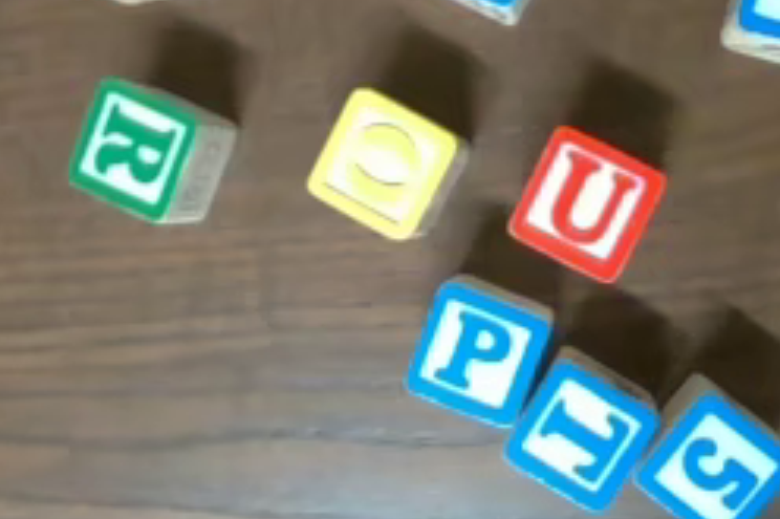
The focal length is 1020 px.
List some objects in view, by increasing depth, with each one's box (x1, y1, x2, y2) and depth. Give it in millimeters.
red letter block: [510, 126, 667, 283], 253 mm
yellow letter block: [308, 88, 465, 239], 258 mm
blue letter block: [503, 349, 657, 513], 260 mm
blue letter block: [406, 277, 554, 428], 261 mm
green letter block: [69, 79, 236, 223], 265 mm

